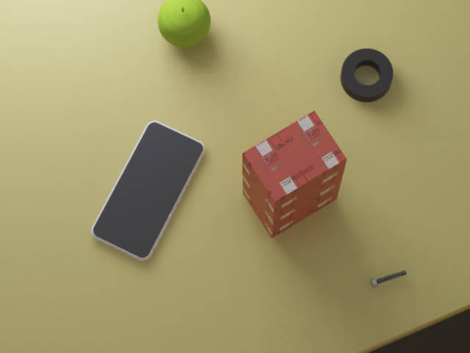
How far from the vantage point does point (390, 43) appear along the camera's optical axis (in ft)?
5.138

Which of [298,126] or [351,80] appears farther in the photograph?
[351,80]

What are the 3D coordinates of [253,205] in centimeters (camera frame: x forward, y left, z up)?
(148.8, -2.2, -3.4)

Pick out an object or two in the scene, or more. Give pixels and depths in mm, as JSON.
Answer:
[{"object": "phone", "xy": [148, 190], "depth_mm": 1509}]

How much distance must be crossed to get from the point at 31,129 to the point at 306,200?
0.352m

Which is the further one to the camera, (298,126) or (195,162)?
(195,162)

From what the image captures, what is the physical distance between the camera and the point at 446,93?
5.076 feet

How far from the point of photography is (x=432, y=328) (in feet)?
7.609

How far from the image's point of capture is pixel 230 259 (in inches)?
58.82

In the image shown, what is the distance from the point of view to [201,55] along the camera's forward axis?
1.564 metres

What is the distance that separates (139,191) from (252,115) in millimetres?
164

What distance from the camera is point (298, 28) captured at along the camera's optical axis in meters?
1.572

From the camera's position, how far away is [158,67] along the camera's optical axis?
1560 millimetres

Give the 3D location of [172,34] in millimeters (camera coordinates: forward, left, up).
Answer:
(1522, 73, 168)

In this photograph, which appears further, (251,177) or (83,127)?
(83,127)

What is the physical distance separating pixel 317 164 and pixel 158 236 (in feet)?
0.785

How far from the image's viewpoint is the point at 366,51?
1543mm

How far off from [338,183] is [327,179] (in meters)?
0.049
